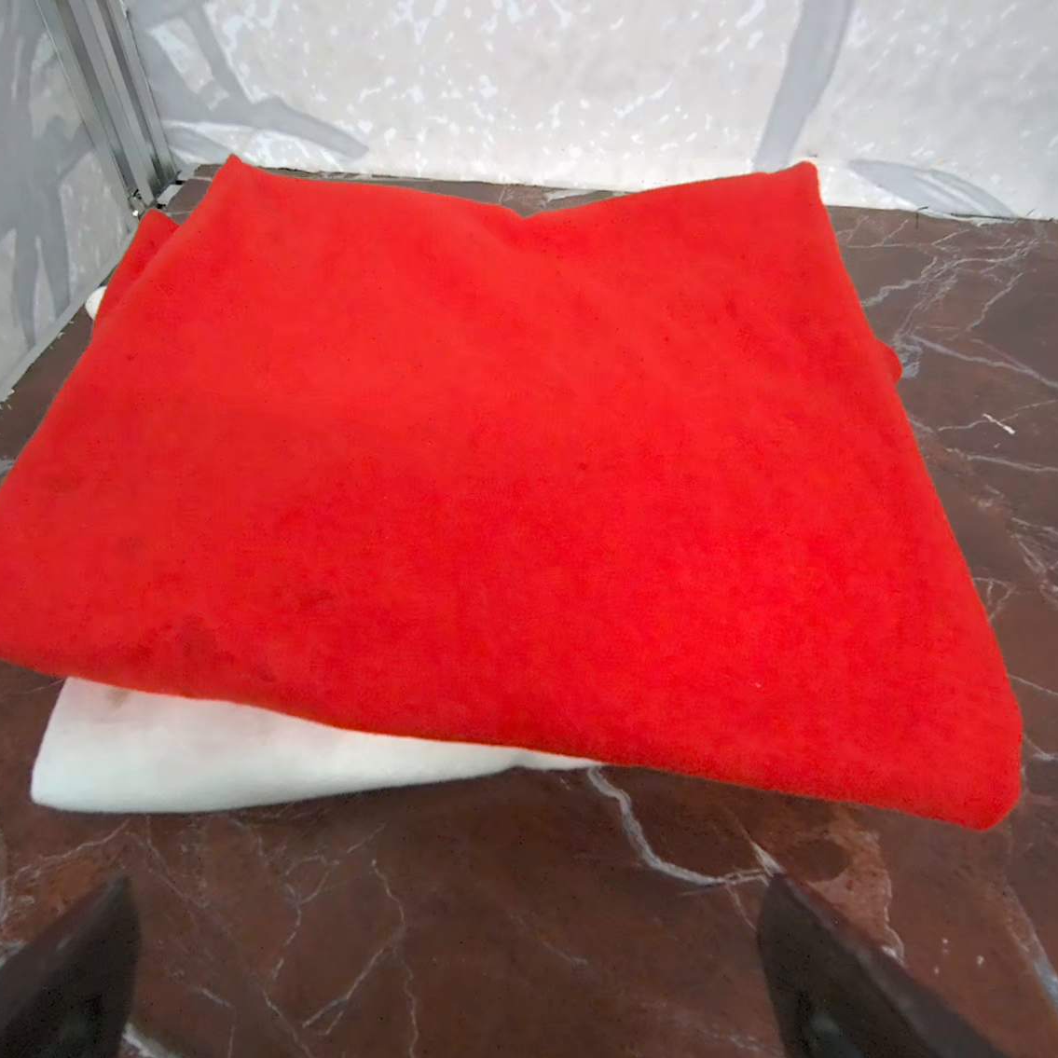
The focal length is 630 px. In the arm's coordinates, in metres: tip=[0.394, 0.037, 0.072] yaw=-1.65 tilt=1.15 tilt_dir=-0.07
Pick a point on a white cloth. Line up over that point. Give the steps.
White cloth: pixel (137, 751)
Going straight down, the gripper lands at: (450, 982)
Error right in the picture ≈ -0.075 m
Error up in the picture ≈ 0.042 m
Picture right, in the arm's axes = (cos(yaw), sin(yaw)) = (cos(-1.65), sin(-1.65)) = (-0.079, -0.997)
Picture up, in the arm's axes = (-sin(yaw), cos(yaw)) = (0.997, -0.079)
Move = error right × picture right + error up × picture up = -0.075 × (-0.079, -0.997) + 0.042 × (0.997, -0.079) = (0.048, 0.071) m
Target = tip + move = (0.394, 0.037) + (0.048, 0.071) = (0.442, 0.108) m
Distance to move = √(0.048² + 0.071²) = 0.086 m
Lined up before moving (within 0.02 m)? 0.086 ≥ 0.02, so no
